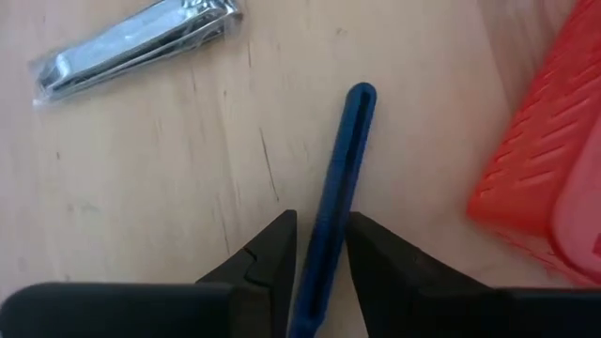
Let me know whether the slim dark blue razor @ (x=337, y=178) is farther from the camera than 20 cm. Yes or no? no
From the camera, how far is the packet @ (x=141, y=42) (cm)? 10.7 cm, roughly.
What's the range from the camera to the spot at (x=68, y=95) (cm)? 11.3 cm from the camera.
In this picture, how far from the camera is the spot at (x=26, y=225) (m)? Maybe 0.107 m.
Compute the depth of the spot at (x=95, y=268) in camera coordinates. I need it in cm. Looks like 10.4 cm.
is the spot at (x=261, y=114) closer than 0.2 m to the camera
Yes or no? yes
